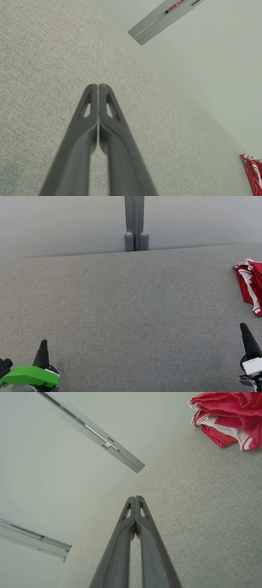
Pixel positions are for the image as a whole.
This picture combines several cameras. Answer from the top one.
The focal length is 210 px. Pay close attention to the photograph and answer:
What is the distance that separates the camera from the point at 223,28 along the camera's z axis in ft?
2.428

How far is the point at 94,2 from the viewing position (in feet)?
1.270

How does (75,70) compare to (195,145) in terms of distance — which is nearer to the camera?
(75,70)

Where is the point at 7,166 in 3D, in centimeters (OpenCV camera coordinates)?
(-9.1, 5.2, 14.6)

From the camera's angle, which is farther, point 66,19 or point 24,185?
point 66,19

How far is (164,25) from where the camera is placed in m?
0.741

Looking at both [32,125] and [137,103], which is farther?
[137,103]

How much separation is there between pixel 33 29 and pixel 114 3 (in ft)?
1.763

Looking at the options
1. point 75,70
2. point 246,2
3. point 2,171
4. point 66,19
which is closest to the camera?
point 2,171

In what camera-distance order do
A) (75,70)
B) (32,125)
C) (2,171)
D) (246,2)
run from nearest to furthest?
1. (2,171)
2. (32,125)
3. (75,70)
4. (246,2)

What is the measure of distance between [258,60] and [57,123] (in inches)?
32.78

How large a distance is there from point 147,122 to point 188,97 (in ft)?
0.778

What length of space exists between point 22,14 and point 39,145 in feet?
0.491

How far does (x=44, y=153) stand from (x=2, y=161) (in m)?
0.036

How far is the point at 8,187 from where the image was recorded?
142mm

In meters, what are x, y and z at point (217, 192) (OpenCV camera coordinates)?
(0.137, 0.153, 0.380)

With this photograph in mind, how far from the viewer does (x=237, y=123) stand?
3.483ft

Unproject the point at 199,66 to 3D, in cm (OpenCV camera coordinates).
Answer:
(25.6, -12.3, 84.9)

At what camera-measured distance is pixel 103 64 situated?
0.292m

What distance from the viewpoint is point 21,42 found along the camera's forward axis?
196mm

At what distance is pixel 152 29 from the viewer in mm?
754

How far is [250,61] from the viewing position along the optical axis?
0.827 meters

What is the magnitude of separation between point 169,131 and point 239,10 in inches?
21.80
